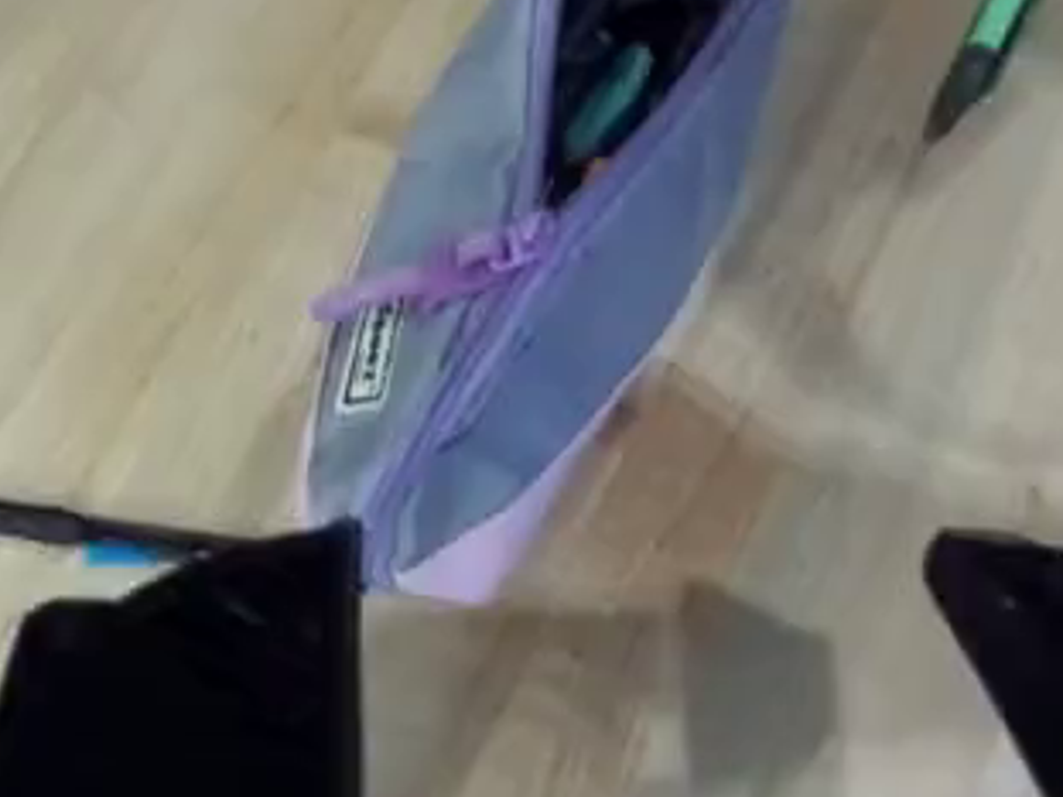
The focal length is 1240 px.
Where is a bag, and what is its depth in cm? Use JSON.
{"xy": [500, 312], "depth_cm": 31.6}
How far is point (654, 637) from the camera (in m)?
0.386
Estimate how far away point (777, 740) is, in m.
0.378
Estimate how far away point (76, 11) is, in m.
0.442
